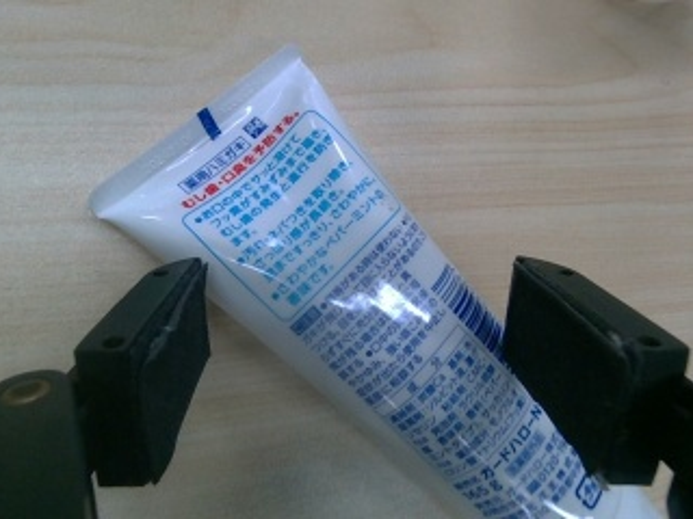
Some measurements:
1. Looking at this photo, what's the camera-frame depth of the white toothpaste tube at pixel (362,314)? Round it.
~11 centimeters.
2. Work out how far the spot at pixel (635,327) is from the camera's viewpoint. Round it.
~7 centimeters.
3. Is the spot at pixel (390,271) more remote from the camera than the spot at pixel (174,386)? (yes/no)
Yes.
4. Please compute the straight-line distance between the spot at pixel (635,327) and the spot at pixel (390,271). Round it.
~5 centimeters.
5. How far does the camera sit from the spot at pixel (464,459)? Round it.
~12 centimeters.
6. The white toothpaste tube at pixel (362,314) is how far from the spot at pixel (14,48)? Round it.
~10 centimeters.
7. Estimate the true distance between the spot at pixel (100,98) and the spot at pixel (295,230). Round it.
~6 centimeters.
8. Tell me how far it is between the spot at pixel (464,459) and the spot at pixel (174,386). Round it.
~7 centimeters.
